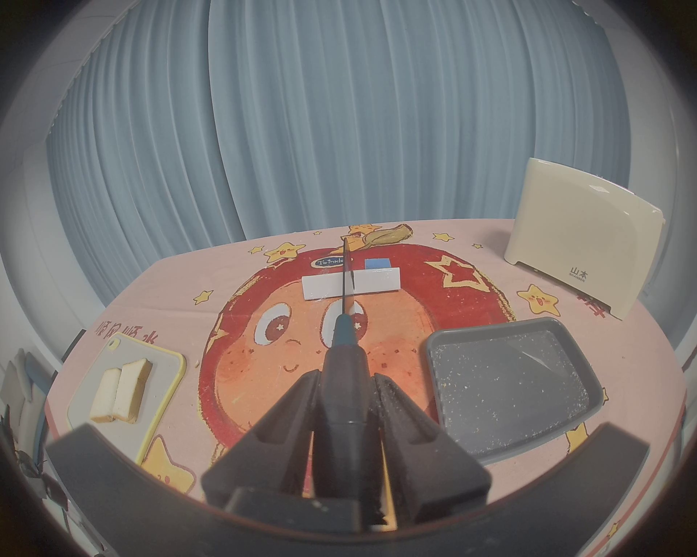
Prompt: Find the depth of the point at (329, 115). (Unit: m) Format: JSON
Response: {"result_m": 0.645}

Prompt: Please tell me whether the point at (210, 420) or the point at (402, 304) is farther from the camera. Format: JSON
Response: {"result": "point at (402, 304)"}

Prompt: what depth is the point at (257, 283) at
(Unit: m) Format: JSON
Response: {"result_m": 0.272}

